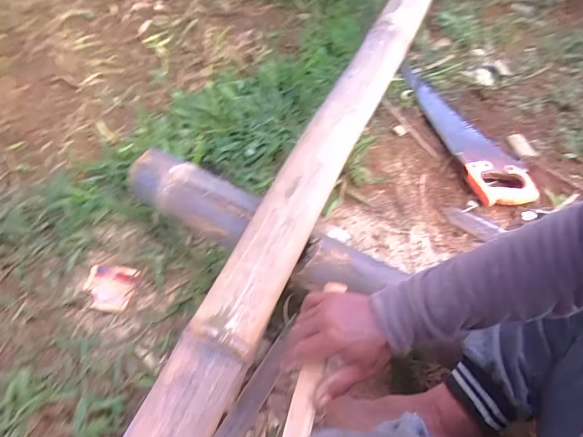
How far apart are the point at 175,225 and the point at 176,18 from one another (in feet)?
2.389

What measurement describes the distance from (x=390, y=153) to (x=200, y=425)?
2.245ft

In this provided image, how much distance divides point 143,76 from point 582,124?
44.42 inches

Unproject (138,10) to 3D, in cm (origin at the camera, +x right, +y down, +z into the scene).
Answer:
(-46.0, -62.7, 115.8)

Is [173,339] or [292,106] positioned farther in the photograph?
[292,106]

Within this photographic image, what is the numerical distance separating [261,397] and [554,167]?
0.806m

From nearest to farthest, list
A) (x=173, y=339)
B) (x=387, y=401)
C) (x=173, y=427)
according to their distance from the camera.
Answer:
(x=173, y=427)
(x=387, y=401)
(x=173, y=339)

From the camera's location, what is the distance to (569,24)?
1.168 m

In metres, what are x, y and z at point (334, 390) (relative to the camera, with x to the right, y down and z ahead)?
(0.046, 0.184, 0.411)

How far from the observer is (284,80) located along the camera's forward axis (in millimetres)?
952

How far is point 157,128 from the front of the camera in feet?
2.869

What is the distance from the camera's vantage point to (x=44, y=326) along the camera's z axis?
641mm

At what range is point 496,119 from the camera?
0.955 m

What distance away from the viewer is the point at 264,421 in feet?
1.883

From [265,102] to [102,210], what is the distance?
0.432m

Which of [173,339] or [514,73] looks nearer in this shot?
[173,339]

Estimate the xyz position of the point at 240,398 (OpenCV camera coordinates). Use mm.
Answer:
(-77, 269, 574)

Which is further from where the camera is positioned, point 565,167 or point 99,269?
point 565,167

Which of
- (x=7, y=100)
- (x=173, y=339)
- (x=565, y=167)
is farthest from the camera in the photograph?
(x=7, y=100)

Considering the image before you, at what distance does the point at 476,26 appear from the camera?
116.3 cm

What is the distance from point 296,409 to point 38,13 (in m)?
1.407

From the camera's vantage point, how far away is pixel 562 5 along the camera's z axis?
124.2 cm

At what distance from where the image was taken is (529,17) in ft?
3.966
